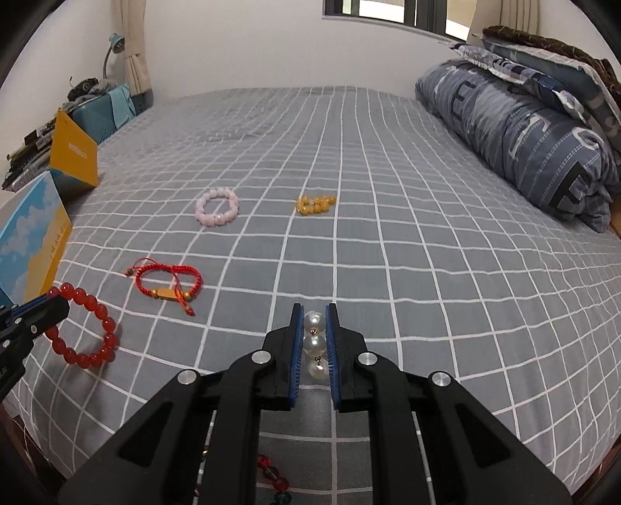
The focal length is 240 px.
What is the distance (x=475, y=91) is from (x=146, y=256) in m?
0.884

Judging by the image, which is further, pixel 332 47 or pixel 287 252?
pixel 332 47

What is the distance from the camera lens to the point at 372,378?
0.065 m

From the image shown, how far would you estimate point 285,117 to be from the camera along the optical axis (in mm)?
683

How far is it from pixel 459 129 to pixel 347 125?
0.397 metres

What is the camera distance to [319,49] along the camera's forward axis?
0.794 meters

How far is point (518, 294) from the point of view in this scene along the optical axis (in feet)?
0.636

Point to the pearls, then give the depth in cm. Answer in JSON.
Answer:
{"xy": [314, 345], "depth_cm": 11.3}

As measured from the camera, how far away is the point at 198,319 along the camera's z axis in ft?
0.564

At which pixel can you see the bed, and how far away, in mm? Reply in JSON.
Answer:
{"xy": [387, 233], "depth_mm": 260}

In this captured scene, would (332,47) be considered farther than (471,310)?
Yes

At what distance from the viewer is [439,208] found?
0.310 m

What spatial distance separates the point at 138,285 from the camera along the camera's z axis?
0.595 ft

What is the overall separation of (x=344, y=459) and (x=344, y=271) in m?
0.156

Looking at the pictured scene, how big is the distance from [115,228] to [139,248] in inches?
3.51

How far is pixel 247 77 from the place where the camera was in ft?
2.950

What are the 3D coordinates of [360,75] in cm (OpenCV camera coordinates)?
(20.3, -82.3, 87.5)

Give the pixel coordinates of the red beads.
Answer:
(83, 326)

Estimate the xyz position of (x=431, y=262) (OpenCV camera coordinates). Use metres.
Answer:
(0.118, 0.009, 0.229)

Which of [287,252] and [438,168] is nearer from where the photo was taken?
[287,252]
